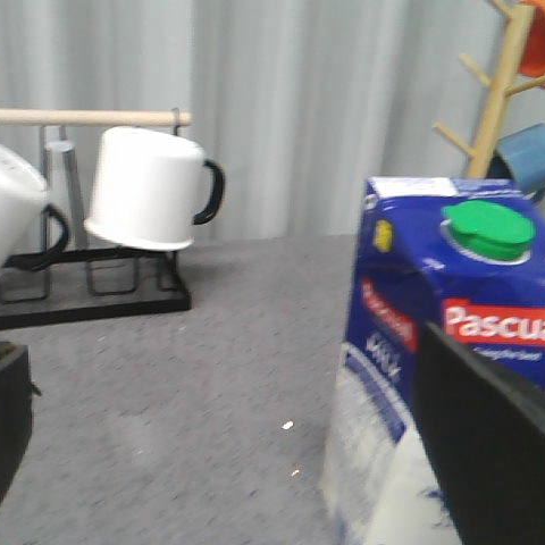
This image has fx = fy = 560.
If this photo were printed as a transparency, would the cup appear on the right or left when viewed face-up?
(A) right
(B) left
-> (B)
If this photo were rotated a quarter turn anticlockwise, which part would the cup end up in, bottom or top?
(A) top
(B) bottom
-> (B)
